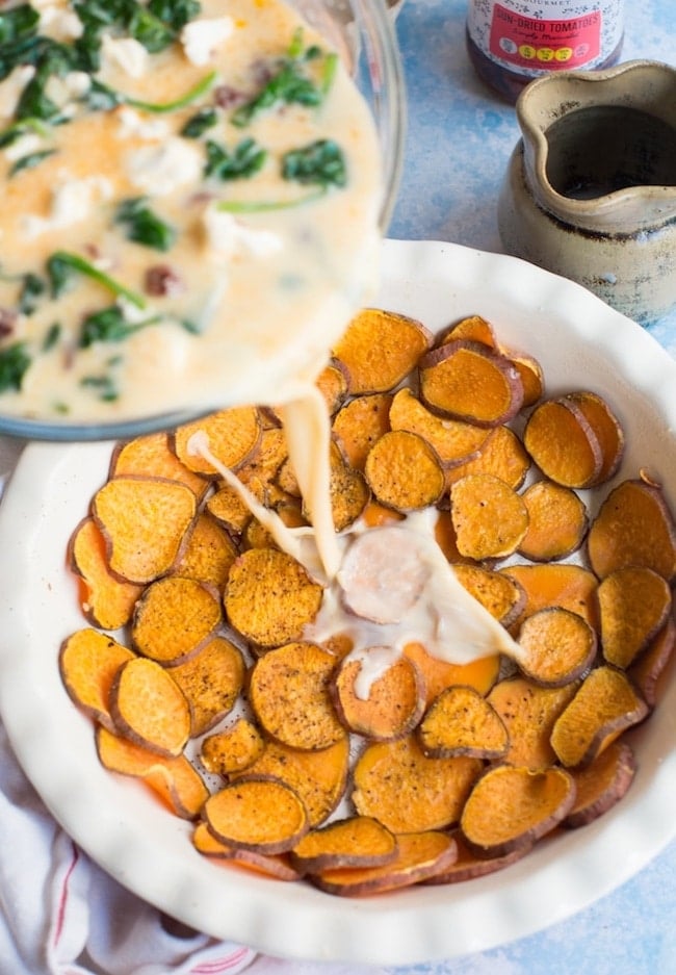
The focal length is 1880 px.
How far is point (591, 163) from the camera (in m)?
0.859
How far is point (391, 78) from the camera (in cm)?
65.9
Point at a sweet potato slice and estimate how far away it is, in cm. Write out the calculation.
Pixel: (395, 872)
Edge pixels: (322, 890), (455, 846)
Span in pixels = √((455 − 322)² + (890 − 846)²) = 140 px
True span ≈ 5.2 cm
Distance from the camera = focal length × true span ÷ span in pixels = 1880 × 5.2 ÷ 140 = 69.8 cm
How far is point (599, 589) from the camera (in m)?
0.766
